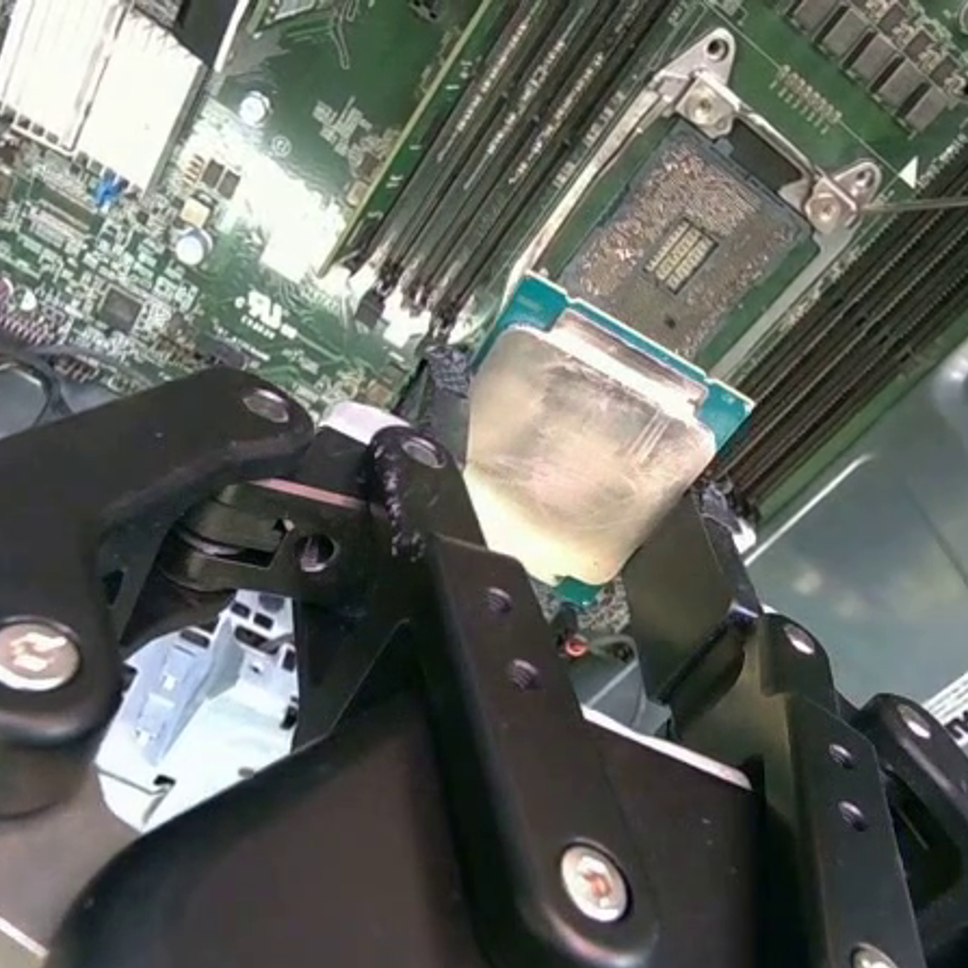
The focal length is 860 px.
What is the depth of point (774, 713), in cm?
10.1
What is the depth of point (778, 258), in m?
0.252
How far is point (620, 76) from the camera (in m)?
0.225
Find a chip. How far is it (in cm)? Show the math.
Pixel: (583, 434)
Edge pixels: (470, 384), (671, 504)
Size in the image = √((671 - 470)² + (504 - 384)²) = 234 px
Real size ≈ 4.0 cm
Depth = focal length × real size / size in the image = 860 × 4.0 / 234 = 14.7 cm
